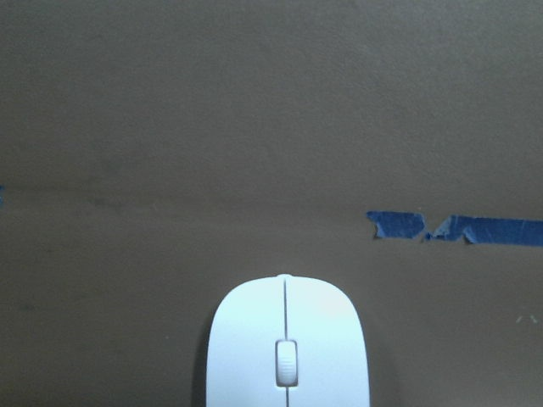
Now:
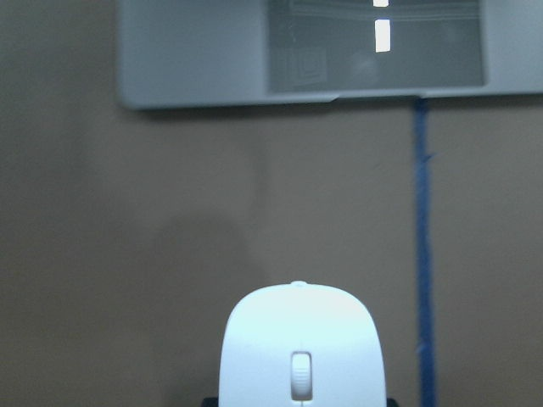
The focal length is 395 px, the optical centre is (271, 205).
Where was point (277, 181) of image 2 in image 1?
out of view
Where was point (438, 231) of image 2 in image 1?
out of view
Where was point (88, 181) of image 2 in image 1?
out of view
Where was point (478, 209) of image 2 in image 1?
out of view
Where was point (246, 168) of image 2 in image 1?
out of view
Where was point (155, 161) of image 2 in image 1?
out of view
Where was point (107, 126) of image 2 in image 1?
out of view
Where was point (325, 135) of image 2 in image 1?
out of view
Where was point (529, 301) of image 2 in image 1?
out of view
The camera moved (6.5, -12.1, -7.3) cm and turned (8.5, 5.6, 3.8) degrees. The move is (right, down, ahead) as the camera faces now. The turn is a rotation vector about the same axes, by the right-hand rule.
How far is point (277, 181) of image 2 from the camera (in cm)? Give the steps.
Match in image 1: out of view, so can't triangulate
Depth ≈ 25.1 cm
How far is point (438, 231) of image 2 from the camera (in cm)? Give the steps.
Match in image 1: out of view, so can't triangulate
Depth ≈ 25.3 cm
